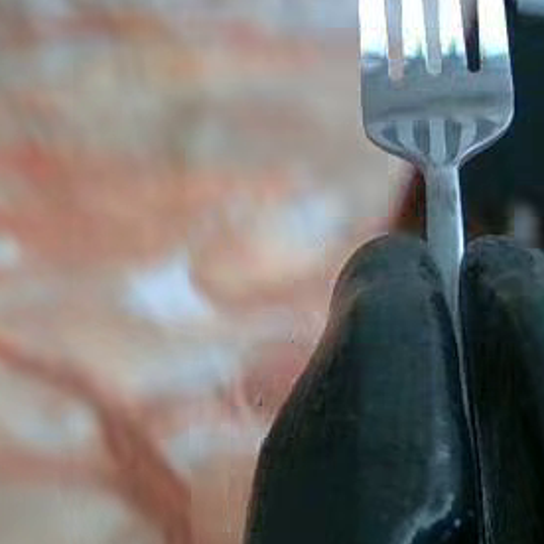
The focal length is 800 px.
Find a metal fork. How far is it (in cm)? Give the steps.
Position in the image: (432, 113)
Edges: (361, 103), (512, 87)
Span in pixels = sqrt((512 - 361)^2 + (103 - 87)^2) = 152 px
True span ≈ 2.3 cm
Distance from the camera = focal length * true span / span in pixels = 800 * 2.3 / 152 = 12.1 cm
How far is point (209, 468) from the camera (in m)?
0.210
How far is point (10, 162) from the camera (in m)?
0.351
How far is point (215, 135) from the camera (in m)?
0.395
